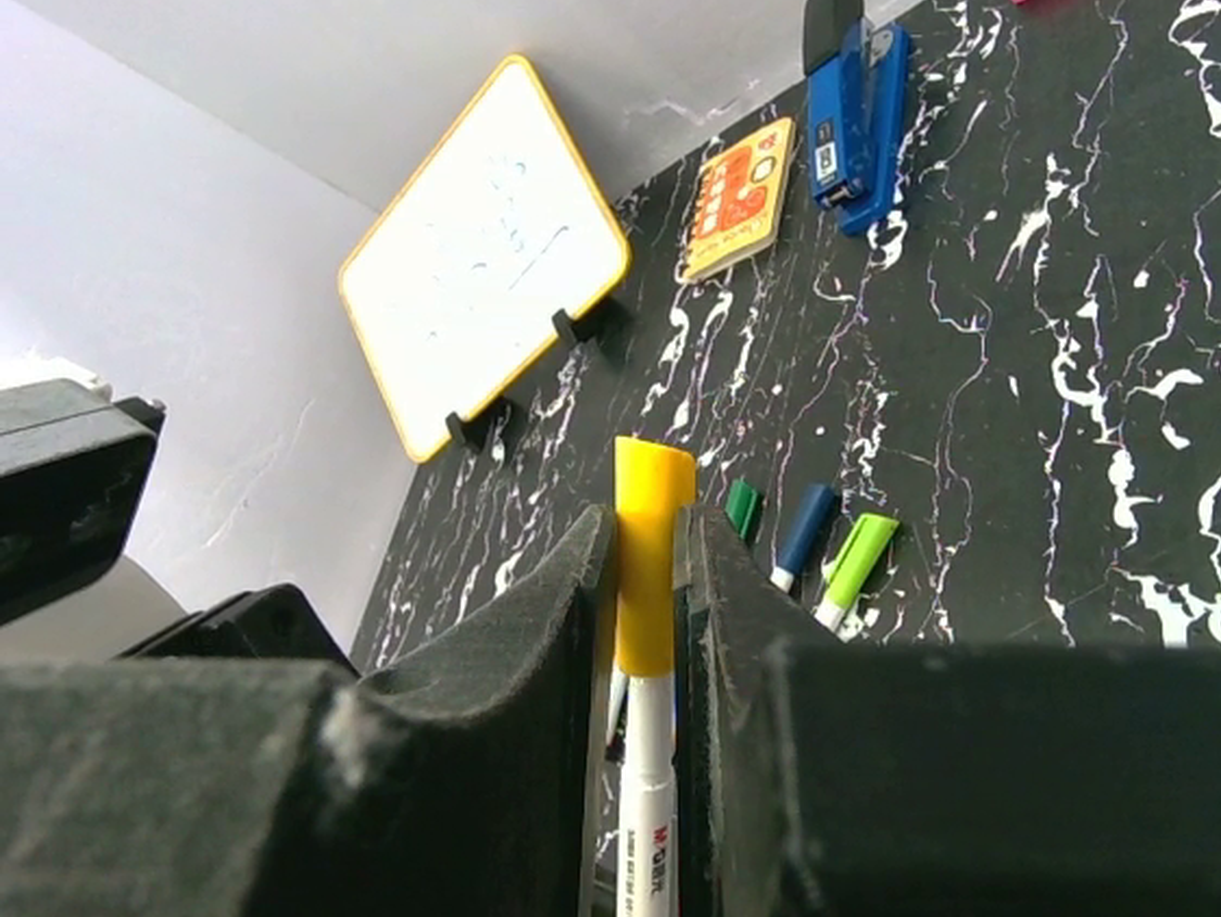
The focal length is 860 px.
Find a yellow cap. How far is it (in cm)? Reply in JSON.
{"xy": [655, 476], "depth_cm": 14.3}
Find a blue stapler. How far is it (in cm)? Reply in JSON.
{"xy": [852, 59], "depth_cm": 46.5}
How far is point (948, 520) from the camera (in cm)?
33.3
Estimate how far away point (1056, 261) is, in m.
0.348
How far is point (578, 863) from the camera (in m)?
0.076
